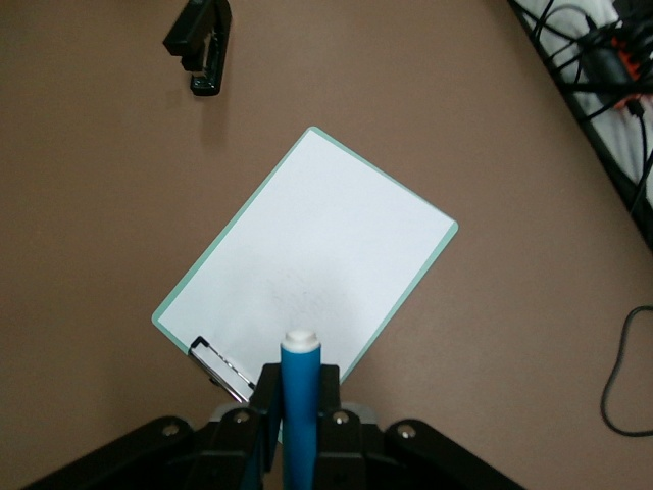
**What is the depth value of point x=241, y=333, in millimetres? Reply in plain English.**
About 448 millimetres.

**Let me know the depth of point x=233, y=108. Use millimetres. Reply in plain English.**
It's about 521 millimetres away.

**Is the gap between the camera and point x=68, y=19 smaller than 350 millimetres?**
no

